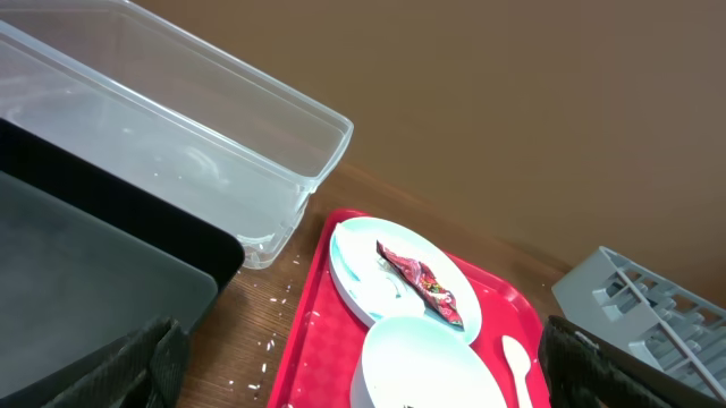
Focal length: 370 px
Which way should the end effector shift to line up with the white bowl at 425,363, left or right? That's right.
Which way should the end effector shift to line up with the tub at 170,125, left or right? That's left.
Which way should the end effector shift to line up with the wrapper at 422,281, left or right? That's right.
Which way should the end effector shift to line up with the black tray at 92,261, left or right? That's left.
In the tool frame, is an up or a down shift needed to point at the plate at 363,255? In the gripper's own frame, pointing straight at the plate at 363,255 requires the gripper to move down.
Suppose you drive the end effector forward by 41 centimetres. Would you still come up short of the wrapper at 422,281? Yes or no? no
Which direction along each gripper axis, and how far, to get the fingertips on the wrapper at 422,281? The fingertips will meet the wrapper at 422,281 after a gripper-frame move of 64 millimetres to the right, 178 millimetres down and 252 millimetres forward.
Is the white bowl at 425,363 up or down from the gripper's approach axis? In the tool frame, the vertical direction toward the white bowl at 425,363 is down.
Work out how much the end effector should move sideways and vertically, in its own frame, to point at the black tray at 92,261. Move the gripper 194 millimetres to the left and 79 millimetres down.
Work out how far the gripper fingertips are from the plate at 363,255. It's 320 millimetres.
